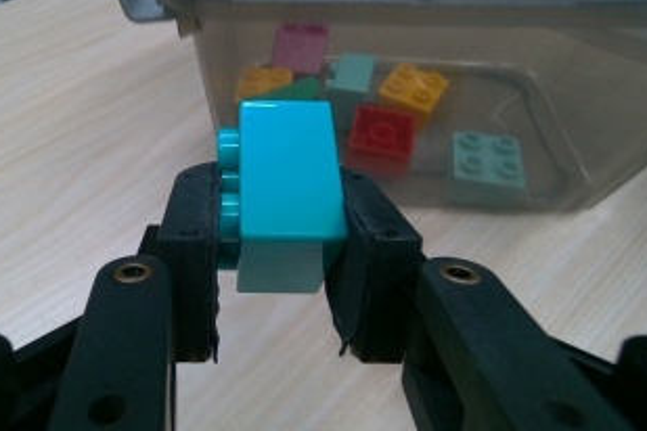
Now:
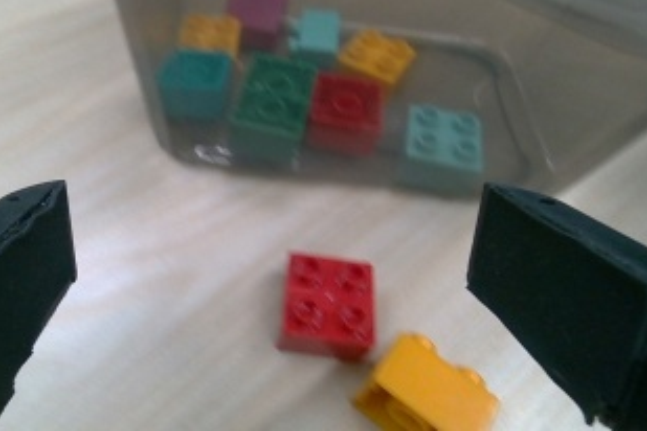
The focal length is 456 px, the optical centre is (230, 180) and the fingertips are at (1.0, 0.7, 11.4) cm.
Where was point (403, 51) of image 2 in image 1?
[436, 82]
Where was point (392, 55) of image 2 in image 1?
[427, 86]
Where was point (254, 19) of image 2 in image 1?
[299, 65]
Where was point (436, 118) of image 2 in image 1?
[478, 142]
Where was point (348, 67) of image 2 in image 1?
[389, 100]
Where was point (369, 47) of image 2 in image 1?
[406, 80]
